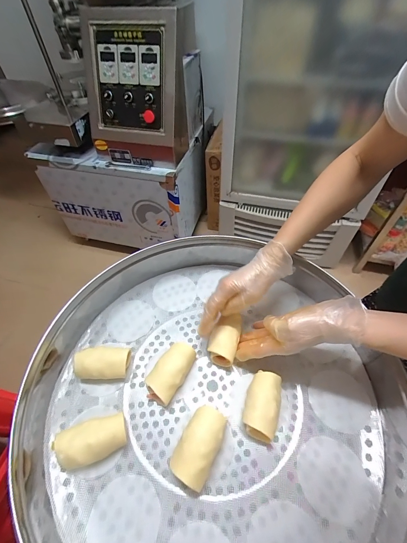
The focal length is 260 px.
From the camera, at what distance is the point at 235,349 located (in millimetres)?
427

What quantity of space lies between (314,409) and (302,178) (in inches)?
40.74

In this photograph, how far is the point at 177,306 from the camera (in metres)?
0.514

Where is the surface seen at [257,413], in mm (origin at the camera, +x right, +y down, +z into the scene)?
(76, 198, 359)

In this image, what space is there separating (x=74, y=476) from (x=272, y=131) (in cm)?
120.2

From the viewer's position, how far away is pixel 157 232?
4.073 feet

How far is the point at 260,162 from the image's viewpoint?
1.143 m

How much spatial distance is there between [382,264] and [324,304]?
4.013ft

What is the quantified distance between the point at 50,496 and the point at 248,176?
118.5 centimetres

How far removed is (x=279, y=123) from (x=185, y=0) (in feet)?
1.873

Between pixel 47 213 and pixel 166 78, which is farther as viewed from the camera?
pixel 47 213

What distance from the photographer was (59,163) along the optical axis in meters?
1.068

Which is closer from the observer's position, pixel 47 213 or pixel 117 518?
pixel 117 518

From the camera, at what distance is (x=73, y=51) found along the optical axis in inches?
39.12

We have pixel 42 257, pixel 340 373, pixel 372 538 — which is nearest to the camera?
pixel 372 538

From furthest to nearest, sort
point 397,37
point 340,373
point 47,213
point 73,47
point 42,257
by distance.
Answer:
point 47,213 > point 42,257 > point 73,47 > point 397,37 > point 340,373

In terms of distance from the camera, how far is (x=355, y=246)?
1.330 meters

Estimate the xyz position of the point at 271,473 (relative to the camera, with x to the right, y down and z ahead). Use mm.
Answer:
(92, 272, 347)

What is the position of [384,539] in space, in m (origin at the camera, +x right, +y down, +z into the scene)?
(0.214, 0.317, 0.304)

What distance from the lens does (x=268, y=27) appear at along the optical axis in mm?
819

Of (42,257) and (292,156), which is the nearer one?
(292,156)

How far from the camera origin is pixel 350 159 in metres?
0.378

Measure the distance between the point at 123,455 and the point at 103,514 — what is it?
6.3 centimetres
